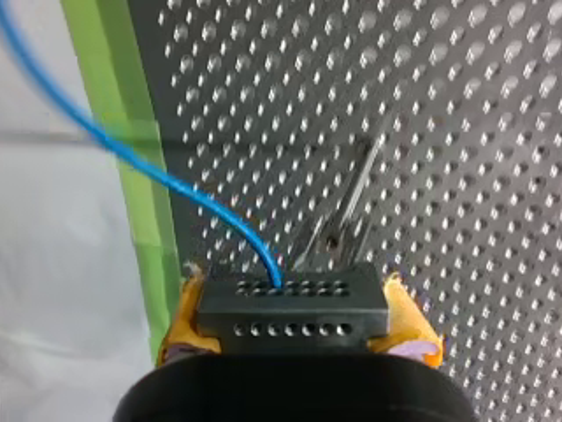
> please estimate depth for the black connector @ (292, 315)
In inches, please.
About 4.3 inches
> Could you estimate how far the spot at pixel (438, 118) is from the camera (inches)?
About 12.8 inches
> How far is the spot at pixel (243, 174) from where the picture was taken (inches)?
About 15.0 inches
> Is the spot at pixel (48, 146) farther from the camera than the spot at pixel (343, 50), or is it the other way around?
The spot at pixel (48, 146)
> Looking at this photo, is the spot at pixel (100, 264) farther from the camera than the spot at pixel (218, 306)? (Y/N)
Y
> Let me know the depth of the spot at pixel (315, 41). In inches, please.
About 12.7 inches
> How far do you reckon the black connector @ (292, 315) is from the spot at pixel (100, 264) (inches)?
About 15.7 inches
